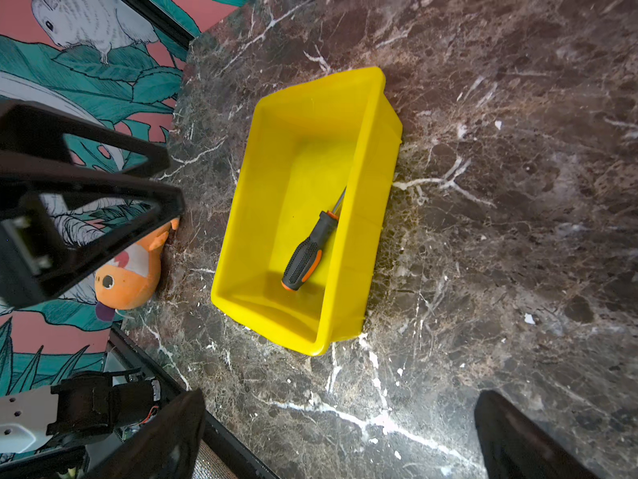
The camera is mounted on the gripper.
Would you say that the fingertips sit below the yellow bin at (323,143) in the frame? Yes.
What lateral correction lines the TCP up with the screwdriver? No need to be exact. Close to 0.03 m to the left.
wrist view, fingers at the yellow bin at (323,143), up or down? Needs to go up.
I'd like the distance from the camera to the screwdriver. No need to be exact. It's 0.30 m away.
